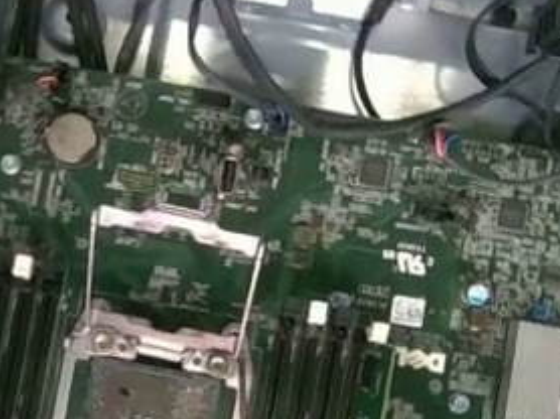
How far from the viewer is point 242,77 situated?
0.344 metres

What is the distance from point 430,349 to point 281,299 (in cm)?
6.3

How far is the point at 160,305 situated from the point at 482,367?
13.1 centimetres

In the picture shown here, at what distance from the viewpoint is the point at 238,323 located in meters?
0.318

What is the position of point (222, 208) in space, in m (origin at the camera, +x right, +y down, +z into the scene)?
(-0.024, 0.000, 0.324)

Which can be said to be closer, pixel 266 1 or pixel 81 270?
pixel 266 1

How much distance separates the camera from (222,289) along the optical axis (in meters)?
0.320

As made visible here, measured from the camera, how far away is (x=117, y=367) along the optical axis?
0.310 meters

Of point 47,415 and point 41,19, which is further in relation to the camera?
point 41,19

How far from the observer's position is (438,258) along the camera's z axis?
32.7 centimetres

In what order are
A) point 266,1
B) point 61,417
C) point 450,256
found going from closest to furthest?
point 266,1
point 61,417
point 450,256

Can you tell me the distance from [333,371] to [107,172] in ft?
0.394

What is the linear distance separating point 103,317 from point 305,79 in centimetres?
13.1

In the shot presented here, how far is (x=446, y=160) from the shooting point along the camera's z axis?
0.316 meters

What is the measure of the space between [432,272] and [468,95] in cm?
8.0

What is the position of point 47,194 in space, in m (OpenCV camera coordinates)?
(-0.095, -0.006, 0.319)

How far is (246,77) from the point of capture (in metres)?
0.343

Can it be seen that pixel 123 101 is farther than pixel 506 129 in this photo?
No

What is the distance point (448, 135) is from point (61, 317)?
0.167 meters

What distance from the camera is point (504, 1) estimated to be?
1.068 feet

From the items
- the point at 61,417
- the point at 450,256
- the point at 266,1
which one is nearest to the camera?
the point at 266,1

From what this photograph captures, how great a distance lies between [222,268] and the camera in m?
0.321

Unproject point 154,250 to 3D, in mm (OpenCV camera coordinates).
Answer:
(-51, 17, 320)
